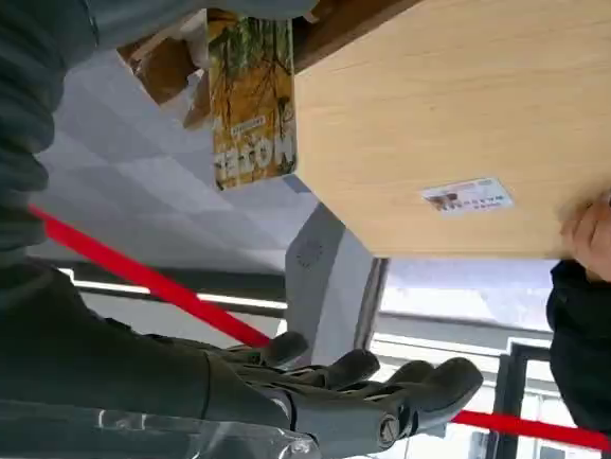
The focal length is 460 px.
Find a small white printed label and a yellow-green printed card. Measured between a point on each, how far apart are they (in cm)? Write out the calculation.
Small white printed label: at (468, 195), depth ≈ 46.5 cm
Yellow-green printed card: at (253, 101), depth ≈ 17.3 cm
Gap across the image ≈ 15.4 cm
Depth gap = 46.5 - 17.3 = 29.2 cm
Straight-line distance = √(gap across the image² + depth gap²) = √(15.4² + 29.2²) = 33.0 cm
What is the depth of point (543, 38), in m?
0.284
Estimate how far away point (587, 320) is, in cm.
50.9
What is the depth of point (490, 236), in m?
0.531
